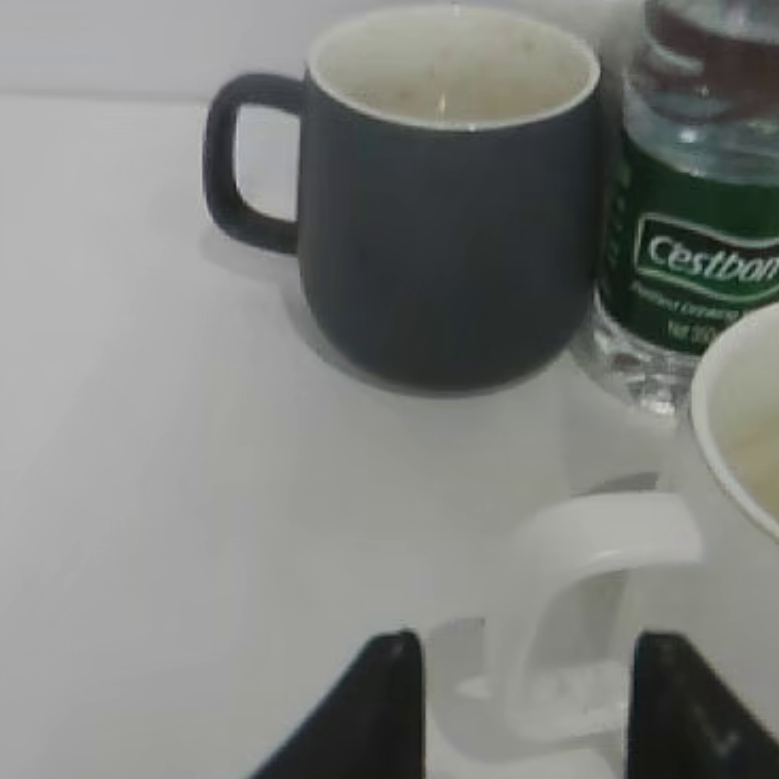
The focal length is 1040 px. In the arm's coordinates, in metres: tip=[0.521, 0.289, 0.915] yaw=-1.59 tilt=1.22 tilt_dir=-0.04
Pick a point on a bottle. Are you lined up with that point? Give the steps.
Bottle: pixel (750, 64)
Where the gripper would land, going straight down: below the image
Gap right in the image ≈ 0.051 m
Gap up in the image ≈ 0.164 m
Image right, in the arm's axes = (cos(yaw), sin(yaw)) = (cos(-1.59), sin(-1.59)) = (-0.019, -1.000)
Image up, in the arm's axes = (-sin(yaw), cos(yaw)) = (1.000, -0.019)
Move = gap right × image right + gap up × image up = 0.051 × (-0.019, -1.000) + 0.164 × (1.000, -0.019) = (0.163, -0.054) m
Target = tip + move = (0.521, 0.289) + (0.163, -0.054) = (0.684, 0.235) m
Distance to move = √(0.163² + (-0.054)²) = 0.172 m
Lined up (within 0.02 m)? 0.172 ≥ 0.02, so no
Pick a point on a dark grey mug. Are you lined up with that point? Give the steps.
Dark grey mug: pixel (443, 235)
Where the gripper would land, going straight down: below the image
Gap right in the image ≈ -0.017 m
Gap up in the image ≈ 0.163 m
Image right, in the arm's axes = (cos(yaw), sin(yaw)) = (cos(-1.59), sin(-1.59)) = (-0.019, -1.000)
Image up, in the arm's axes = (-sin(yaw), cos(yaw)) = (1.000, -0.019)
Move = gap right × image right + gap up × image up = -0.017 × (-0.019, -1.000) + 0.163 × (1.000, -0.019) = (0.163, 0.014) m
Target = tip + move = (0.521, 0.289) + (0.163, 0.014) = (0.684, 0.303) m
Distance to move = √(0.163² + 0.014²) = 0.164 m
Lined up (within 0.02 m)? 0.164 ≥ 0.02, so no
